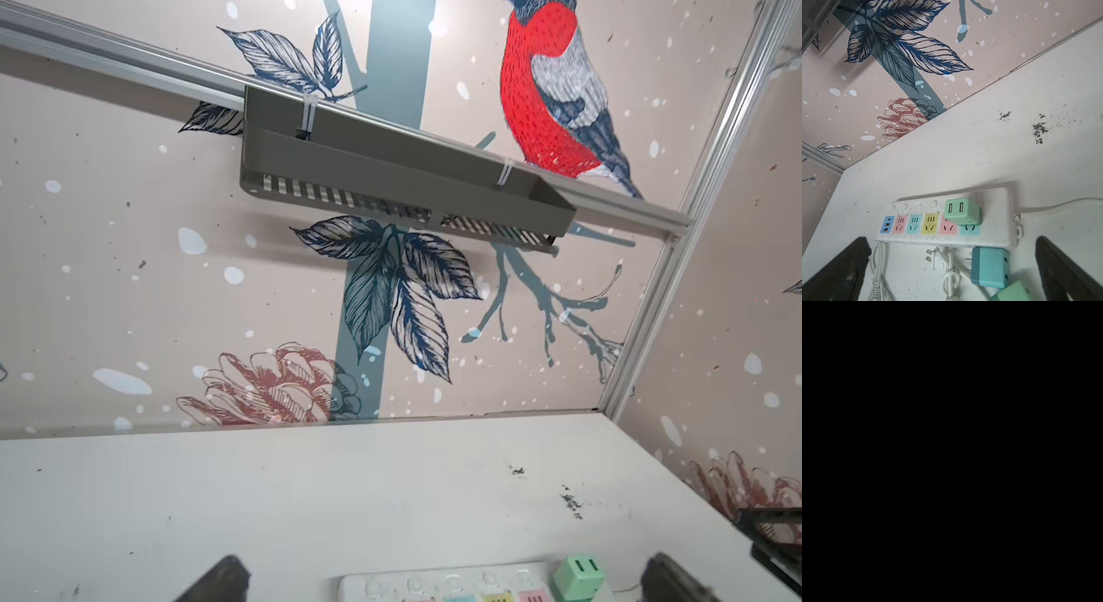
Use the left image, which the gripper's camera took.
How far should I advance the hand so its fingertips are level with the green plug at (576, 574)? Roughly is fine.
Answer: 20 cm
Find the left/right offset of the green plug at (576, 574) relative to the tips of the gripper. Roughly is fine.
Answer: Right 14 cm
